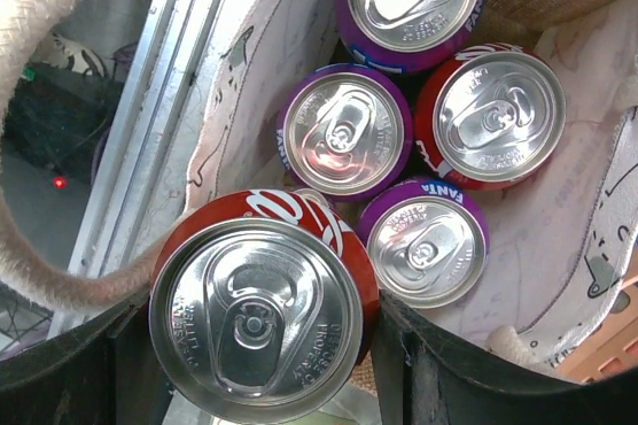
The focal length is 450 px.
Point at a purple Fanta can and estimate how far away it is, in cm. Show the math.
Position in the image: (405, 20)
Endpoints: (339, 21), (476, 21)
Span in the image = 476 − 339 = 137 px
True span ≈ 5.8 cm
Distance = focal length × true span / span in the image = 450 × 5.8 / 137 = 19.1 cm
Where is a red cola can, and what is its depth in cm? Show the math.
Position in the image: (264, 291)
Endpoints: (264, 190), (264, 423)
Span in the image = 423 − 190 = 233 px
True span ≈ 6.3 cm
Distance = focal length × true span / span in the image = 450 × 6.3 / 233 = 12.2 cm
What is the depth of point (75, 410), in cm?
7.4
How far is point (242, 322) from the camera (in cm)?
11.7
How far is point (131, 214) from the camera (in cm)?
35.2
